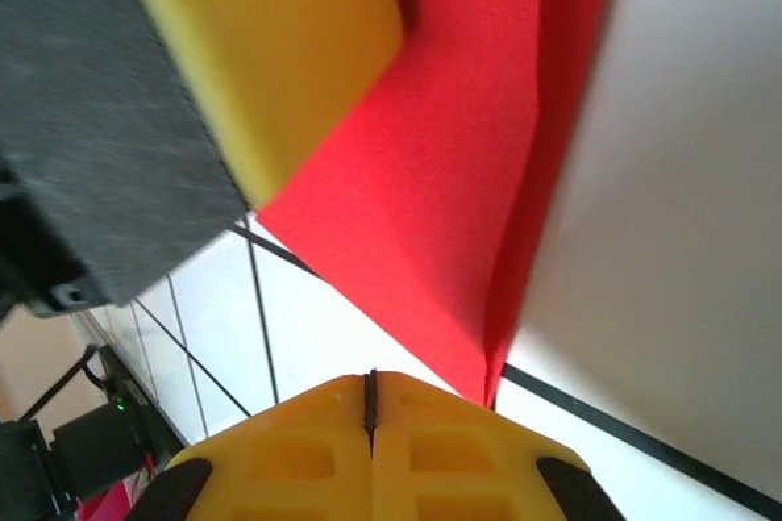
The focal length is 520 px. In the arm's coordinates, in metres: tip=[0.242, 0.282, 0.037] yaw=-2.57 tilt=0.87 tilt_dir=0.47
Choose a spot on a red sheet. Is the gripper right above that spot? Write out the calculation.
Red sheet: pixel (417, 208)
Going straight down, the gripper lands at: (470, 340)
Error right in the picture: about -0.015 m
Error up in the picture: about 0.026 m
Picture right, in the arm's axes = (cos(yaw), sin(yaw)) = (cos(-2.57), sin(-2.57)) = (-0.841, -0.541)
Picture up, in the arm's axes = (-sin(yaw), cos(yaw)) = (0.541, -0.841)
Move = error right * picture right + error up * picture up = -0.015 * (-0.841, -0.541) + 0.026 * (0.541, -0.841) = (0.027, -0.014) m
Target = tip + move = (0.242, 0.282) + (0.027, -0.014) = (0.269, 0.268) m
Length of the move = sqrt(0.027^2 + (-0.014)^2) = 0.030 m
Lined up (within 0.02 m)? 0.030 >= 0.02, so no
